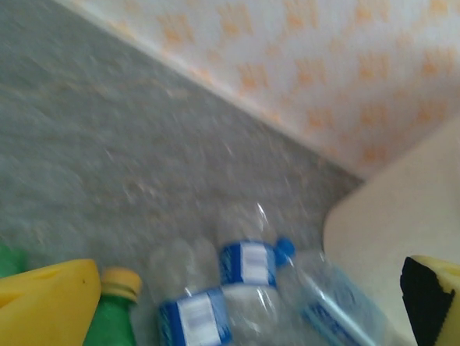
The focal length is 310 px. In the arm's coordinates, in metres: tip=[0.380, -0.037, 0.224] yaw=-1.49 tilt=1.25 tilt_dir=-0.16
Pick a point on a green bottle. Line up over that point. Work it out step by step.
Green bottle: pixel (113, 319)
Spot straight below the gripper: below the picture
Error right in the picture ≈ -0.003 m
Error up in the picture ≈ 0.021 m
Picture right, in the arm's axes = (cos(yaw), sin(yaw)) = (cos(-1.49), sin(-1.49)) = (0.081, -0.997)
Picture up, in the arm's axes = (-sin(yaw), cos(yaw)) = (0.997, 0.081)
Move = error right × picture right + error up × picture up = -0.003 × (0.081, -0.997) + 0.021 × (0.997, 0.081) = (0.021, 0.005) m
New position = tip + move = (0.380, -0.037) + (0.021, 0.005) = (0.401, -0.032) m
Distance to move = √(0.021² + 0.005²) = 0.022 m
Already lined up (within 0.02 m)? 0.022 ≥ 0.02, so no
